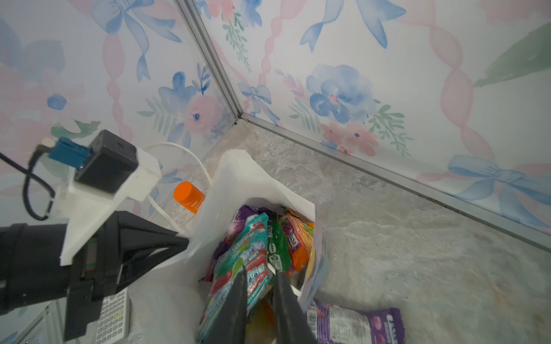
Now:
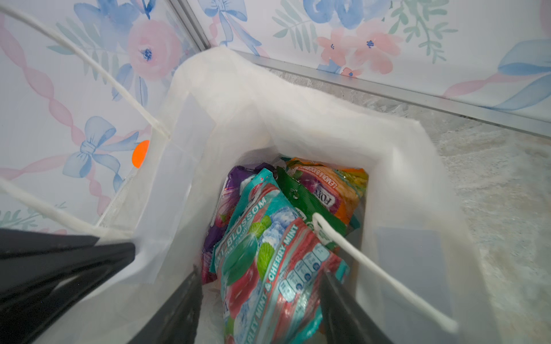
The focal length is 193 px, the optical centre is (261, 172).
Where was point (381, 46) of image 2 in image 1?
[365, 138]
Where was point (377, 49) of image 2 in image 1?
[362, 139]
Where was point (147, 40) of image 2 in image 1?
[198, 108]
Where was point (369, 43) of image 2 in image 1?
[356, 134]
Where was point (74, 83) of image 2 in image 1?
[145, 134]
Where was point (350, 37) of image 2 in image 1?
[343, 128]
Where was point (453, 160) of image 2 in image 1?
[417, 233]
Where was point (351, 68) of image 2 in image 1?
[345, 148]
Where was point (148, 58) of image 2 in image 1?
[196, 119]
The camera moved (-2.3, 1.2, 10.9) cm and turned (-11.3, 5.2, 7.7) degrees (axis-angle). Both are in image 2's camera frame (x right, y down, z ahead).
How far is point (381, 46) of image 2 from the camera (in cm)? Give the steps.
Same point in image 1: (365, 138)
Lens distortion: small, but non-square pixels can throw off triangulation
Estimated depth ≈ 32.9 cm
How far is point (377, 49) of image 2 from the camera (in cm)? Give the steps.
Same point in image 1: (362, 139)
Lens distortion: small, but non-square pixels can throw off triangulation
Estimated depth ≈ 33.6 cm
